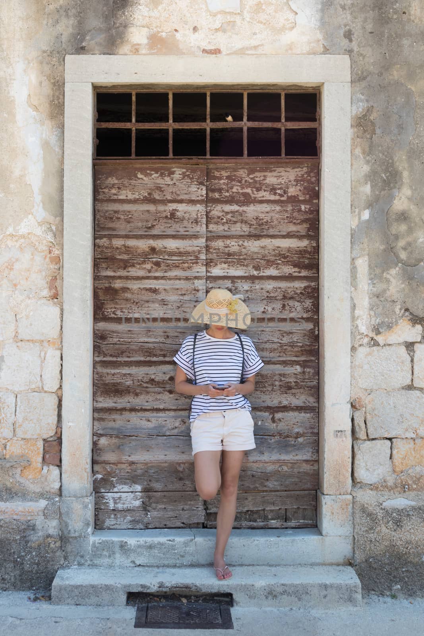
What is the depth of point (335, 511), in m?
3.79
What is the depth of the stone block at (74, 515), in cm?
374.8
